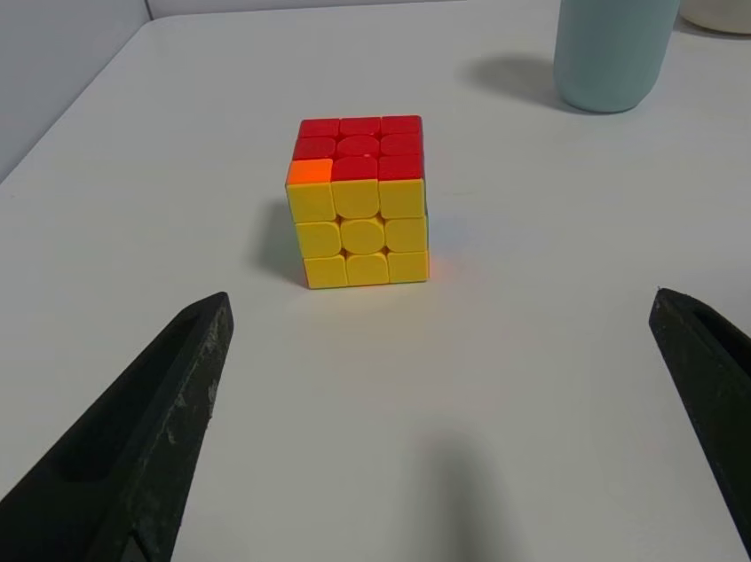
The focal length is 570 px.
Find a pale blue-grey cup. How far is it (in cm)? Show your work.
Location: (614, 32)
Endpoints: (555, 56), (663, 56)
Size in the image = 663 - 555 = 108 px
Physical size ~ 6.5 cm
Depth = focal length * physical size / size in the image = 570 * 6.5 / 108 = 34.3 cm
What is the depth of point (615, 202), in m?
0.30
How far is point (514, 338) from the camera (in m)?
0.24
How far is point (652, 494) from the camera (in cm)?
18.6
